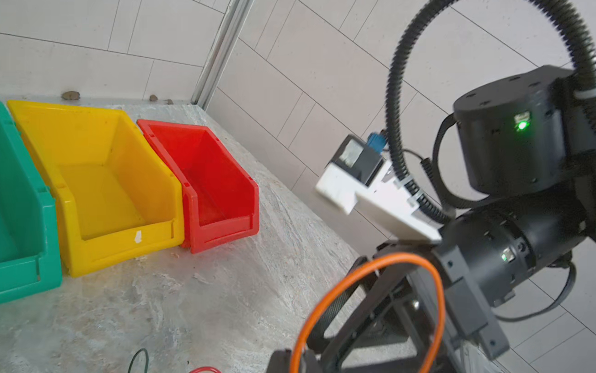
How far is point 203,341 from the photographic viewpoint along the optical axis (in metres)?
0.317

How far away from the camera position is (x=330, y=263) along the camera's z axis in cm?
53.9

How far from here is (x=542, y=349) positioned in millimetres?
575

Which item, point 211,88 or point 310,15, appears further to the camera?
point 211,88

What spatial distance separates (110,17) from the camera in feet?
1.576

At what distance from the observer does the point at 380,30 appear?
575 mm

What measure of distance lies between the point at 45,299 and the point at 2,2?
0.347m

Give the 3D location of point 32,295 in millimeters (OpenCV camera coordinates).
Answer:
(-229, 88, 262)

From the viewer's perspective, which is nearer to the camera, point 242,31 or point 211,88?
point 242,31

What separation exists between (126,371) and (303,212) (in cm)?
40.5

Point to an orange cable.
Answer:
(396,257)

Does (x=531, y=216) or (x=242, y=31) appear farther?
(x=242, y=31)

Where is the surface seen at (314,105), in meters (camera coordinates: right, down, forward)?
(0.035, -0.161, 0.657)

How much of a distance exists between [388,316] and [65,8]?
0.541 metres

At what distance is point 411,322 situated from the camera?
188 millimetres

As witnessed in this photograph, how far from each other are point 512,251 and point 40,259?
348 millimetres

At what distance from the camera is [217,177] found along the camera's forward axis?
0.471 m

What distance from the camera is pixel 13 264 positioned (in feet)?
0.766
